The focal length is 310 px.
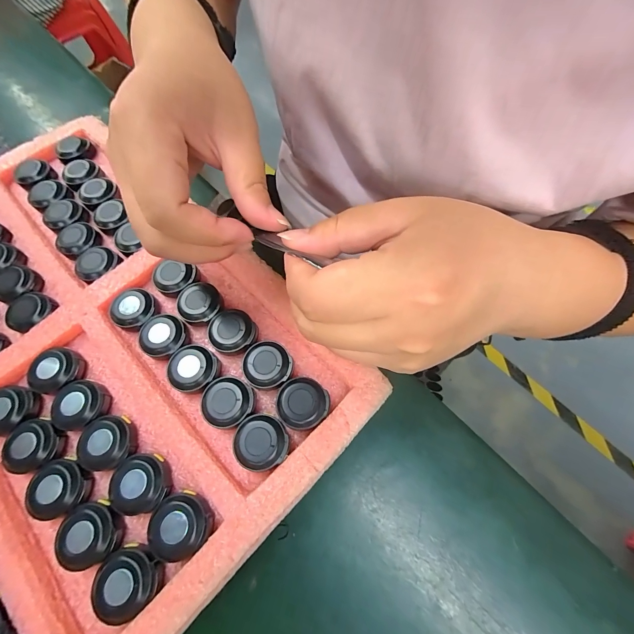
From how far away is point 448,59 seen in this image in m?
0.15

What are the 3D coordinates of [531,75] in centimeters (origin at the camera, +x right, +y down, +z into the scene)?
(9.5, -10.7, 13.7)

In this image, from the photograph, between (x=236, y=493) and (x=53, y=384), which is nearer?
(x=236, y=493)

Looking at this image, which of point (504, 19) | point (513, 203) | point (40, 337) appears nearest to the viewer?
point (504, 19)

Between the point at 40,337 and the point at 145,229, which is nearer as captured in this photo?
the point at 145,229

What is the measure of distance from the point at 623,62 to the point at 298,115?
0.17m

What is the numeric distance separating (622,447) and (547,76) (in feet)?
3.62

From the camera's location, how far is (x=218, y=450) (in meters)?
0.18

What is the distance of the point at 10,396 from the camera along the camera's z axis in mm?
190

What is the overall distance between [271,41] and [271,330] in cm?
18.2

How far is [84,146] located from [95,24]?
126.9 centimetres

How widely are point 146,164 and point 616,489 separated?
116.3 cm

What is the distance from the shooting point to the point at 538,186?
16.2 cm

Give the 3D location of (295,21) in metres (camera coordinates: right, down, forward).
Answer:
(-0.012, -0.168, 0.176)

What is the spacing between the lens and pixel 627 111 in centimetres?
12.9

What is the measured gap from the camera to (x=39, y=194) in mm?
256

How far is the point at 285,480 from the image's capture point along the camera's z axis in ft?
0.54

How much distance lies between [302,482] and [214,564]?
2.15 inches

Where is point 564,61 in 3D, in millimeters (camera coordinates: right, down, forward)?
(104, -107, 130)

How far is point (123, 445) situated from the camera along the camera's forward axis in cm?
17.7

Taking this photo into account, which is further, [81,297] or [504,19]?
[81,297]

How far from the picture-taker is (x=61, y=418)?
182 mm

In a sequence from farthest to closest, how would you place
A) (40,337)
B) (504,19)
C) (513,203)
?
(40,337), (513,203), (504,19)
